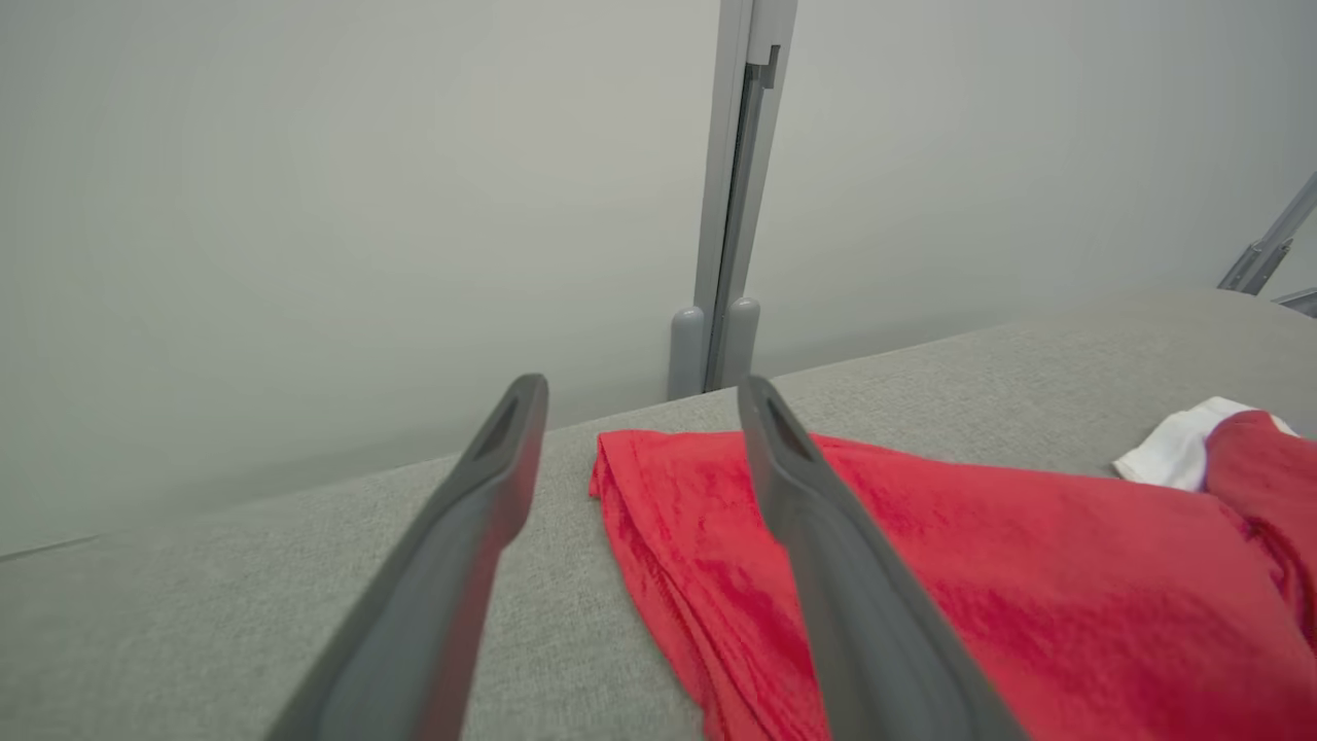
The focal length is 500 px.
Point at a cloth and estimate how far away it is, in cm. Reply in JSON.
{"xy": [1168, 461], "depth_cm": 25.3}
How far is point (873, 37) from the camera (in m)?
0.432
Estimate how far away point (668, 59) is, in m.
0.400
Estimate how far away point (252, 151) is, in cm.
36.1
